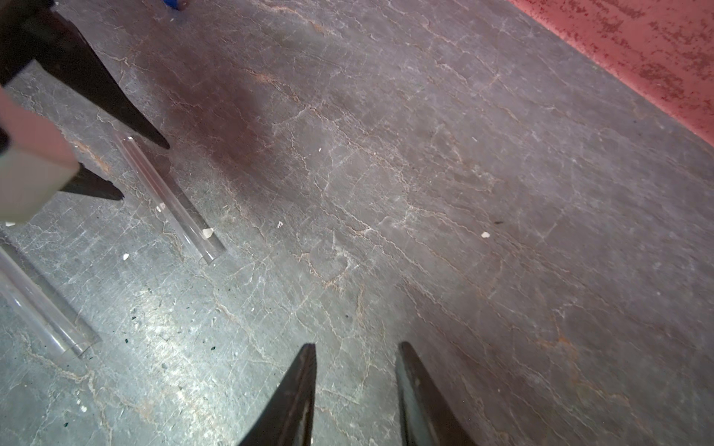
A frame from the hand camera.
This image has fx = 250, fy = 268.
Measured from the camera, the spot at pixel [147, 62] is 274 mm away.
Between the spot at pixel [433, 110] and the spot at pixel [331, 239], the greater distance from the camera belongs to the spot at pixel [433, 110].
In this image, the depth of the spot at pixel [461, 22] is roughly 329 mm.
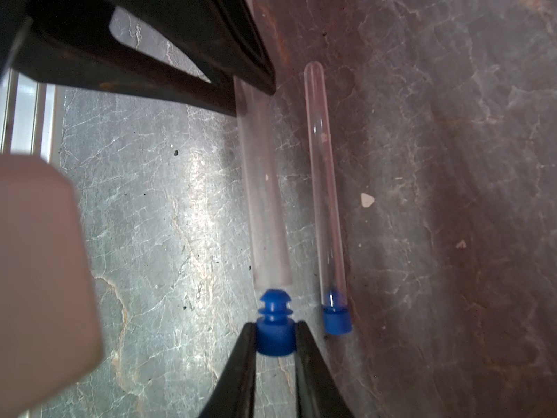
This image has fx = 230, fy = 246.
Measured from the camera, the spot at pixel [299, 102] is 170 mm away.
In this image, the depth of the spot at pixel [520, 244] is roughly 143 mm.
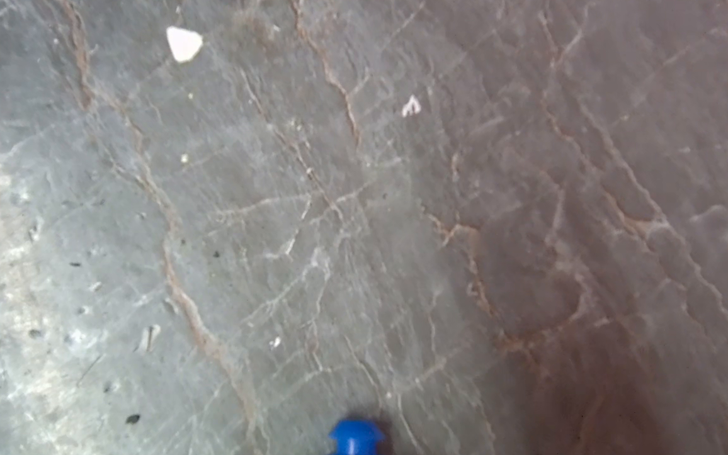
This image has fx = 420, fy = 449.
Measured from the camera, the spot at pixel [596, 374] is 112 mm away.
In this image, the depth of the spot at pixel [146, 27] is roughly 108 mm.
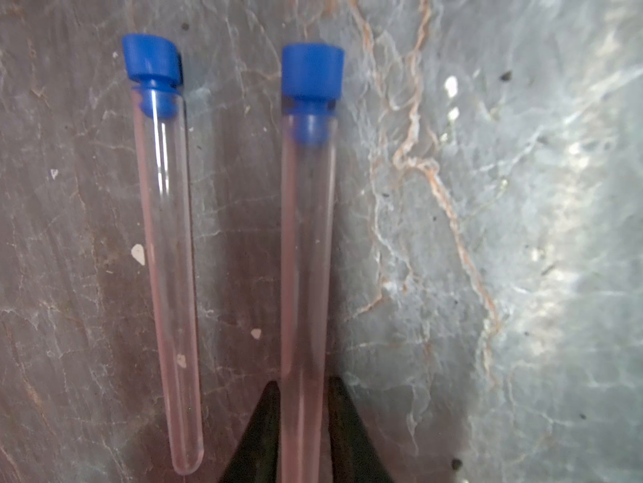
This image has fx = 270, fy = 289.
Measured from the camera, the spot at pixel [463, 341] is 80 mm away.
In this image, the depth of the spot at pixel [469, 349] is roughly 80 mm.
